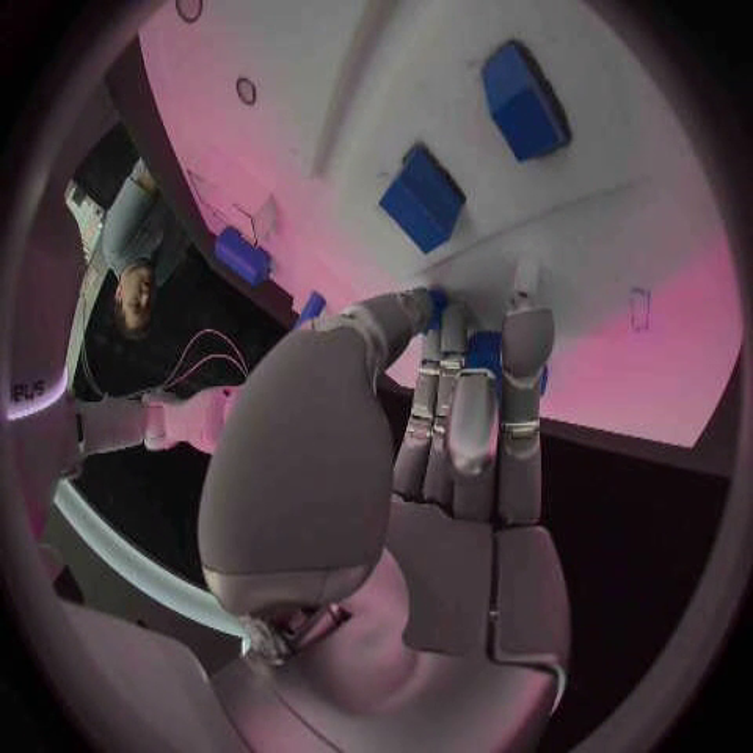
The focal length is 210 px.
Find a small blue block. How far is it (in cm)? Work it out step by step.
Pixel: (422, 200)
Edges: (400, 174), (452, 231)
Size in pixels = √((452 - 400)² + (231 - 174)²) = 77 px
Real size ≈ 2.0 cm
Depth = focal length × real size / size in pixels = 210 × 2.0 / 77 = 5.5 cm
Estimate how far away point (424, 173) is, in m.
0.051
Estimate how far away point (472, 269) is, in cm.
8.8
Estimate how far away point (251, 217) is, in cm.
10.9
